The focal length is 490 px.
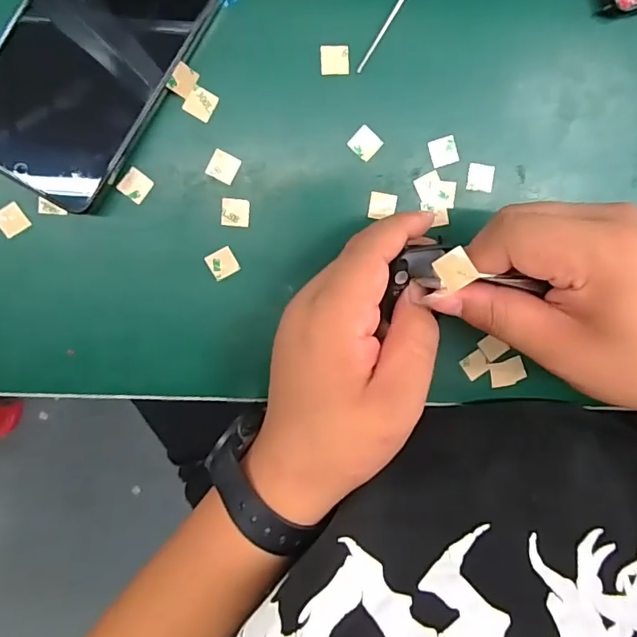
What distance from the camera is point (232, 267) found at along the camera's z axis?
0.29 metres

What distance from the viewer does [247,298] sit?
0.29 m

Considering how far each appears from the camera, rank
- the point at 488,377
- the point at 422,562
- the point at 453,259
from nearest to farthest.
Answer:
1. the point at 453,259
2. the point at 422,562
3. the point at 488,377

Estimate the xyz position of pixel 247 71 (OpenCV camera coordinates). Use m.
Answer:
(-0.039, -0.137, 0.260)

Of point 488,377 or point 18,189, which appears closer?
point 18,189

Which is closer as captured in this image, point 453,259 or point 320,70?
point 453,259

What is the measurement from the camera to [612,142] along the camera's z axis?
0.28 m

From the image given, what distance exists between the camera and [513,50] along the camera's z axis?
26.4 centimetres

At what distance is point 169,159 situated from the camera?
0.889 feet

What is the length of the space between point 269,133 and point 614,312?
194mm

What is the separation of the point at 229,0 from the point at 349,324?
0.18 meters

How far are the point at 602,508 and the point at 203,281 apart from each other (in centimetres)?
23.0

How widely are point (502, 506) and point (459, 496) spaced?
0.069 ft

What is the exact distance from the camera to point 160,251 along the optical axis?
284 millimetres

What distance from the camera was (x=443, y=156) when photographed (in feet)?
0.90

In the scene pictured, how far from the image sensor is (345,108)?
0.27 m

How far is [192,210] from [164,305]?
0.06 metres

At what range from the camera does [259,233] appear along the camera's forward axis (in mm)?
283

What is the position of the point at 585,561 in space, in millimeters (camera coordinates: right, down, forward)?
(110, 99, 208)

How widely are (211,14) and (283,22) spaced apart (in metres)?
0.04

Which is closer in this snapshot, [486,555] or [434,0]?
[486,555]

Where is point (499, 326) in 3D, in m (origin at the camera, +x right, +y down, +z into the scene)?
(0.082, 0.003, 0.220)

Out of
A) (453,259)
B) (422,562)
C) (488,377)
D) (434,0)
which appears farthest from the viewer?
(488,377)
